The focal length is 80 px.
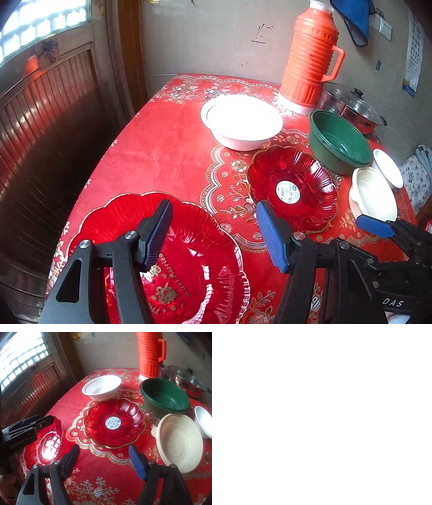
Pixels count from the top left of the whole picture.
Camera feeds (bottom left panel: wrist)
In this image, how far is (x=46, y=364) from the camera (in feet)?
1.333

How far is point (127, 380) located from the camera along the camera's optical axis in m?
0.394

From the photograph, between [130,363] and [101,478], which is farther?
[130,363]

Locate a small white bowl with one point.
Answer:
(204, 422)

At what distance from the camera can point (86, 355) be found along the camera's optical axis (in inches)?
21.82

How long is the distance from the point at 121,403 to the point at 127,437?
0.114 m

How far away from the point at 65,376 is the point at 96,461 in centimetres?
71.6

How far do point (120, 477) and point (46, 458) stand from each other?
0.747 ft

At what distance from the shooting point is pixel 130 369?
1.662ft

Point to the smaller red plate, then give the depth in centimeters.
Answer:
(114, 423), 23.5 centimeters

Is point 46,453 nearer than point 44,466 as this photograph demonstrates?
No

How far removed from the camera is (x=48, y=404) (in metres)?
0.533

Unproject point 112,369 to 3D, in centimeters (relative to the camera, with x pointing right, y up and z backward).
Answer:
(5.0, 37.0, -55.2)

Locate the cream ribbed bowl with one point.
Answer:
[180,442]

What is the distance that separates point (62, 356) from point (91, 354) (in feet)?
0.840

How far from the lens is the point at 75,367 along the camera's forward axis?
0.623m

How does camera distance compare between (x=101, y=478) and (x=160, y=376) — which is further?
(x=160, y=376)

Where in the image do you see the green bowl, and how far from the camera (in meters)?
[165, 397], 0.264 meters

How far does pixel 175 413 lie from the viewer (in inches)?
6.05

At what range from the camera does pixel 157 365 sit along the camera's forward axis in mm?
265

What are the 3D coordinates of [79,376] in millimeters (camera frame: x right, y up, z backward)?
(-254, 401, -702)
